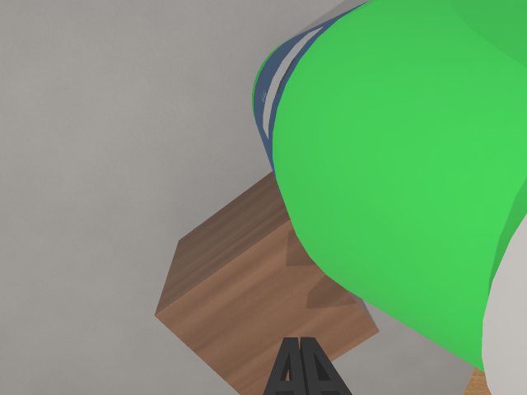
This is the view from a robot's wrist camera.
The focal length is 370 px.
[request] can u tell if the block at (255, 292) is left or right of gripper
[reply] left
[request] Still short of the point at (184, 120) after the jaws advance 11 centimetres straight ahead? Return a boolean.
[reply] false
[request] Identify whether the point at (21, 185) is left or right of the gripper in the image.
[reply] left
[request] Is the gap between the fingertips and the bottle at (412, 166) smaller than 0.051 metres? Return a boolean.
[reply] false
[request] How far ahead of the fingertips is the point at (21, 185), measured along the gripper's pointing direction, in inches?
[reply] about 2 inches
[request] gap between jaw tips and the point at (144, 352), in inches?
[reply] about 4 inches
